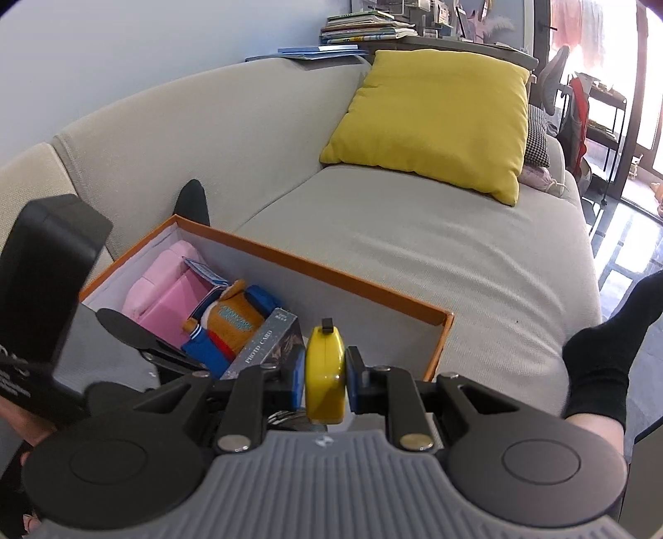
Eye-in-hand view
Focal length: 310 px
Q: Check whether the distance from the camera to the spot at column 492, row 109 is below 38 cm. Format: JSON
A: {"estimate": false}
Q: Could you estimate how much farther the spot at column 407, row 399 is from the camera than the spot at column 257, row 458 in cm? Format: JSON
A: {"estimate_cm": 2.5}
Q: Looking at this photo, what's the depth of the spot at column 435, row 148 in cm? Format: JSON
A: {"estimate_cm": 53.4}
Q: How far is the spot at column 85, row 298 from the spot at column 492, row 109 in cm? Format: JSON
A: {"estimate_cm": 72.8}
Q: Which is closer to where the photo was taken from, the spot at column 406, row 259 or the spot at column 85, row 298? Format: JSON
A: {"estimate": "spot at column 85, row 298"}
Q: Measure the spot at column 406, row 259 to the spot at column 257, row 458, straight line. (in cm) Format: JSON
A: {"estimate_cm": 37.3}
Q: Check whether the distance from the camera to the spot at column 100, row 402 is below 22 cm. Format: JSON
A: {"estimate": true}
